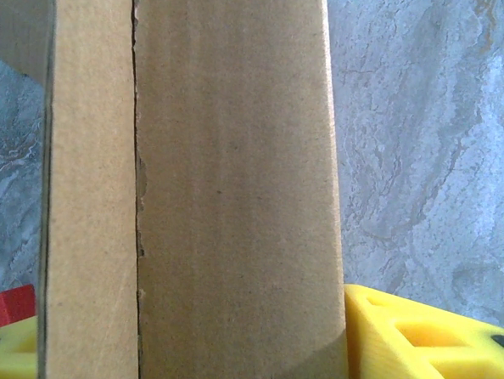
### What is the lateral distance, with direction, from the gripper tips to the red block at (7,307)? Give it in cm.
left 18.1

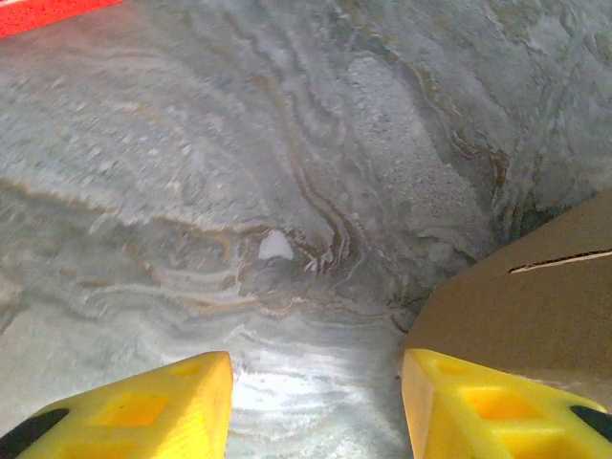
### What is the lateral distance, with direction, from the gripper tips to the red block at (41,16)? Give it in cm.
left 10.9

